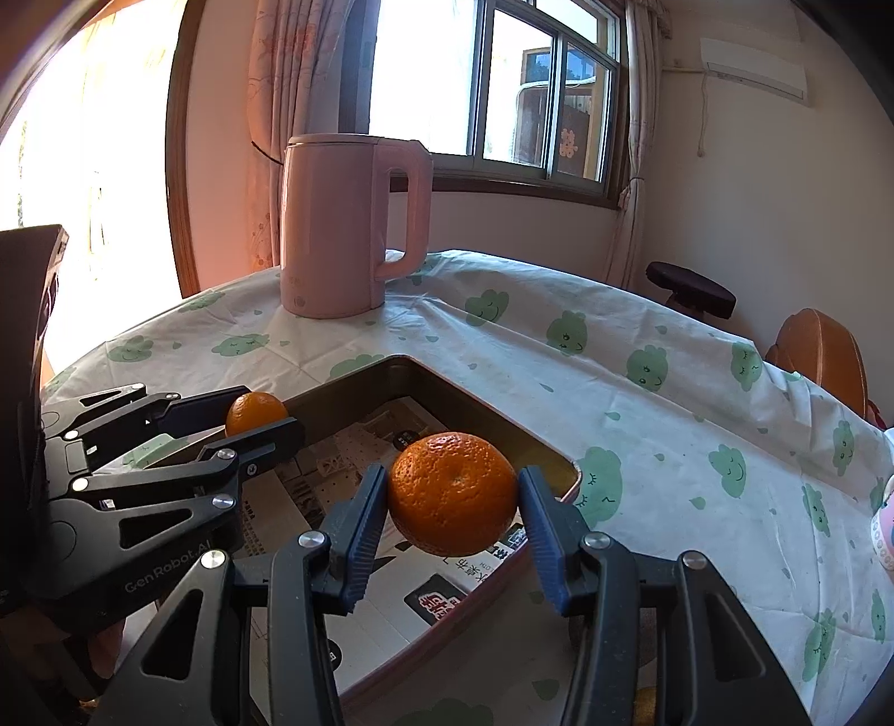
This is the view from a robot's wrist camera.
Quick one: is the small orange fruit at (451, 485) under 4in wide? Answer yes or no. yes
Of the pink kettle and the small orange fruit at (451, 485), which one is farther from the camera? the pink kettle
